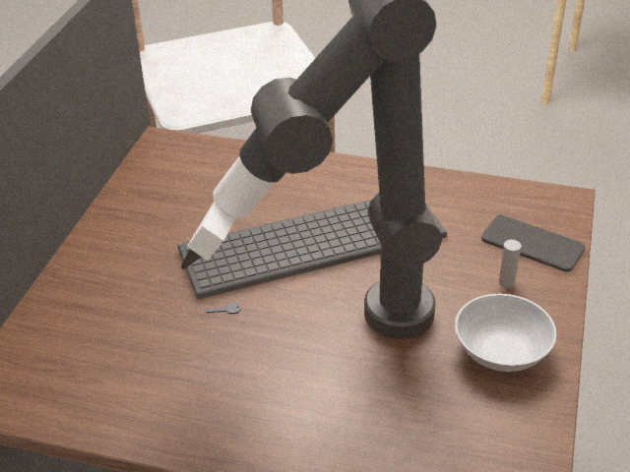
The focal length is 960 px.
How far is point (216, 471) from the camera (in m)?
1.264
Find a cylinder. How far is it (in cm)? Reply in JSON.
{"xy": [509, 264], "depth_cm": 149.4}
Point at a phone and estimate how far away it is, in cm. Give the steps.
Location: (535, 242)
Endpoints: (488, 227), (578, 258)
Size in the image = sqrt((578 - 488)**2 + (258 - 227)**2) = 95 px
Actual size ~ 15.6 cm
Depth = focal length * actual size / size in the image = 960 * 15.6 / 95 = 157.6 cm
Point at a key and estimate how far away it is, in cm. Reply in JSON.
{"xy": [228, 309], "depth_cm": 149.5}
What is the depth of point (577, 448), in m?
2.051
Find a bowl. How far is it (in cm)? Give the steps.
Location: (505, 331)
Endpoints: (457, 332), (555, 332)
Size in the image = 555 - 457 = 98 px
Actual size ~ 14.1 cm
Depth = focal length * actual size / size in the image = 960 * 14.1 / 98 = 138.1 cm
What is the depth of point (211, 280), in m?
1.526
